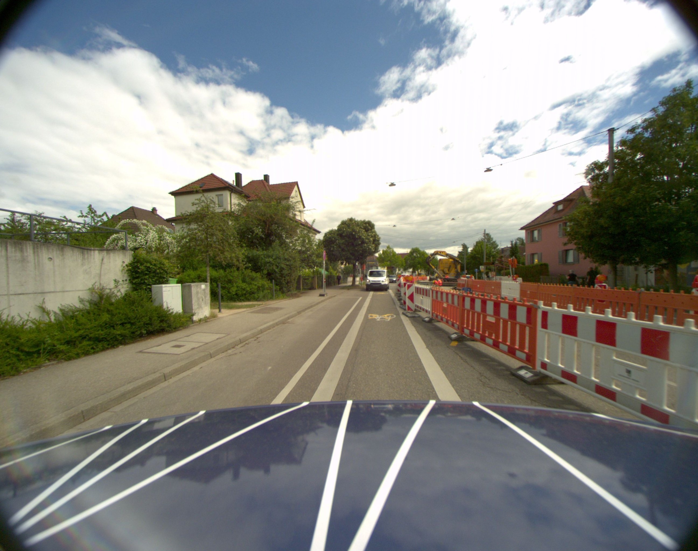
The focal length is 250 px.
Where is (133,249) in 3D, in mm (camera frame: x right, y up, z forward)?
(-13113, 1731, 14787)

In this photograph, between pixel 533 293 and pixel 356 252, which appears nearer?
pixel 533 293

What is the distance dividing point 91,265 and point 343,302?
10300mm

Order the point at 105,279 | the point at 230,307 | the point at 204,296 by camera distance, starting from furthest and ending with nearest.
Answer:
the point at 230,307 > the point at 204,296 > the point at 105,279

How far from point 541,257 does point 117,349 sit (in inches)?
1435

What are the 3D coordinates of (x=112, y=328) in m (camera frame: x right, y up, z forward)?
(-4.69, -1.00, 4.84)

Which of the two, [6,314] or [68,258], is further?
[68,258]

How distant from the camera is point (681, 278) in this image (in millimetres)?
16163

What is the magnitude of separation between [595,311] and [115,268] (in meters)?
13.3

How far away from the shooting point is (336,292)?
2095cm

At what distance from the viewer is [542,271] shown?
2430 centimetres

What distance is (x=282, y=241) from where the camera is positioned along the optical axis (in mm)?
18705

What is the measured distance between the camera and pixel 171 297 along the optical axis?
648cm

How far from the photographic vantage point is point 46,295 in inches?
175

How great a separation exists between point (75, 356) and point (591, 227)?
21.1m

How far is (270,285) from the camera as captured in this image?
14216mm

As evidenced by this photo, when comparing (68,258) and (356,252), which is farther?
(356,252)

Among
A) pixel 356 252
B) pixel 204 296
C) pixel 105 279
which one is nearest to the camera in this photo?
pixel 105 279

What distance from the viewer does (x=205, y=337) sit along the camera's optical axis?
6.29 metres

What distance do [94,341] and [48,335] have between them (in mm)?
646

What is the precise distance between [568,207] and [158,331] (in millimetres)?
35130

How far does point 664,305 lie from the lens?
573 cm

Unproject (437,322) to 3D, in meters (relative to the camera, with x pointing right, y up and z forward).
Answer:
(2.70, -1.35, 7.56)
